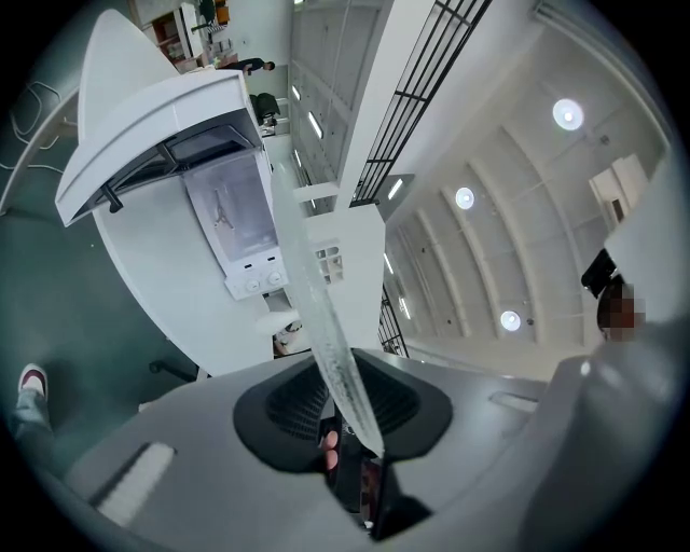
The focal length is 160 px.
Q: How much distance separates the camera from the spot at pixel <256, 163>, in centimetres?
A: ~34.4 cm
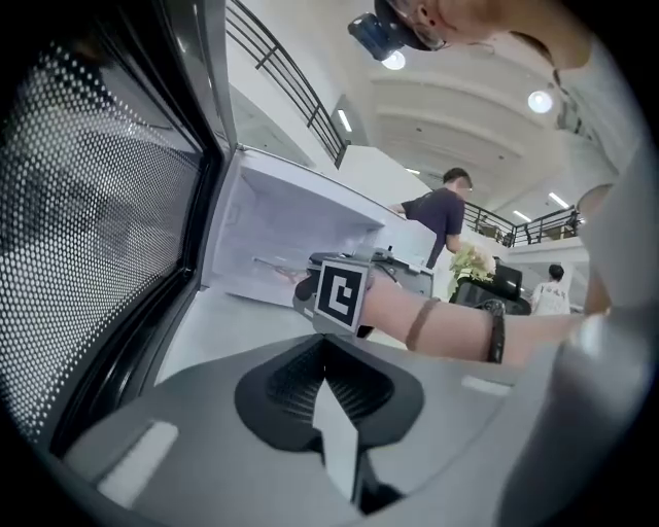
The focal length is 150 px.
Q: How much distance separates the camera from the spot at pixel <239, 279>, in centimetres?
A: ~25.2 cm
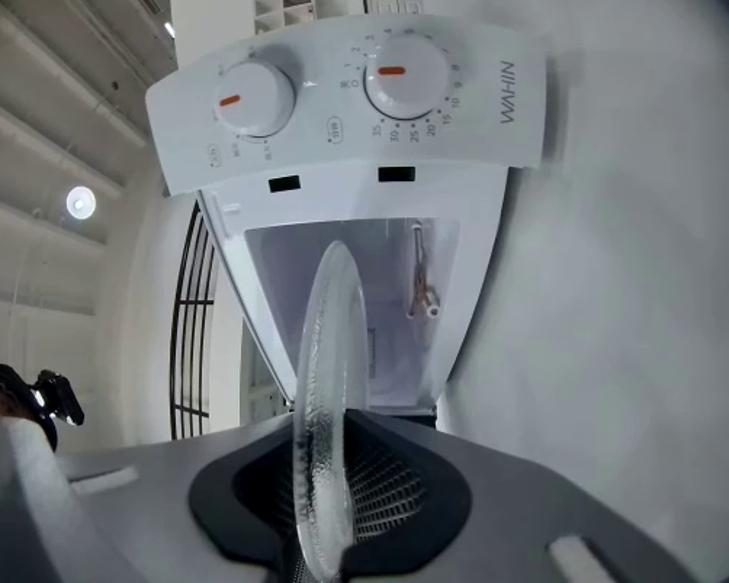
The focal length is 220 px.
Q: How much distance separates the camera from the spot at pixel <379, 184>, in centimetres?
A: ~14.5 cm
